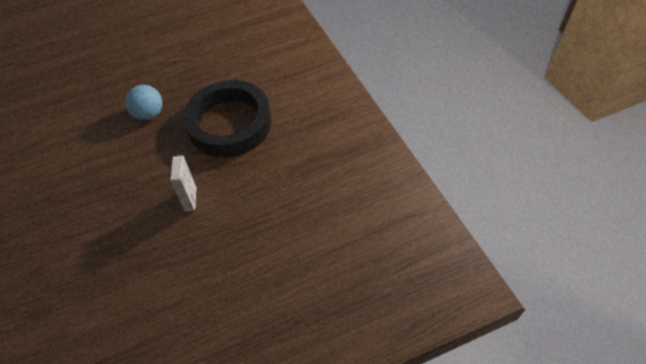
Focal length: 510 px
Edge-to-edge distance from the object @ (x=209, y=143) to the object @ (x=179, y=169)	46 mm
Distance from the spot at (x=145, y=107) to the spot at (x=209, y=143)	98 mm
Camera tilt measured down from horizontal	55°
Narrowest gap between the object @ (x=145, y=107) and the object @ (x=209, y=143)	34 mm
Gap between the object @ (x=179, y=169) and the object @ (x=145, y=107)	110 mm
